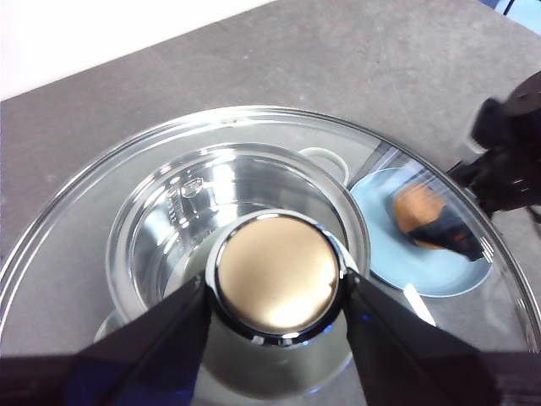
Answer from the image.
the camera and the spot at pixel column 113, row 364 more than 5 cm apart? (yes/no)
yes
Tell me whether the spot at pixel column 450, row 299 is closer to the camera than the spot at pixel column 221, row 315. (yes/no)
no
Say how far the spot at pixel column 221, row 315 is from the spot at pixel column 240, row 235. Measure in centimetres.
2.4 cm
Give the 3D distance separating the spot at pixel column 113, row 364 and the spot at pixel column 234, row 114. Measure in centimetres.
16.1 cm
